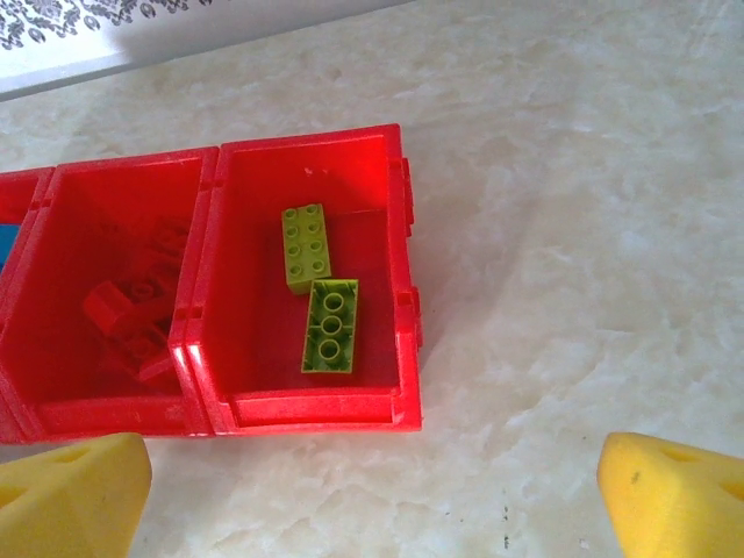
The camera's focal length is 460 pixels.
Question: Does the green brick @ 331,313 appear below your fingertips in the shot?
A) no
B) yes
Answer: A

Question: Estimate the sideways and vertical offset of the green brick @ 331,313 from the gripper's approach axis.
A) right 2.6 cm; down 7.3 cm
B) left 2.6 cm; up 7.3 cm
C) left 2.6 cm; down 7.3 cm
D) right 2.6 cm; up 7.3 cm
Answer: C

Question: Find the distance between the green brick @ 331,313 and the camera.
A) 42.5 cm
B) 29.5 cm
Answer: B

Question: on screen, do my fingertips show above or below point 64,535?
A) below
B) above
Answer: B

